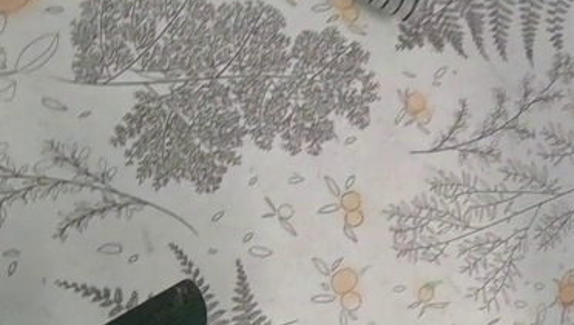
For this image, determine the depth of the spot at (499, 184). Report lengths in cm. 33.3 centimetres.
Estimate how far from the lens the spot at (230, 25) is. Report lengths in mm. 301 millimetres.
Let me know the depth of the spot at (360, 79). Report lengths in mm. 317 millimetres.
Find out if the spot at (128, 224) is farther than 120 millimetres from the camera Yep.
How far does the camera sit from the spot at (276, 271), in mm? 292 millimetres.
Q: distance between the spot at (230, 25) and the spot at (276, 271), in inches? 4.3 inches.
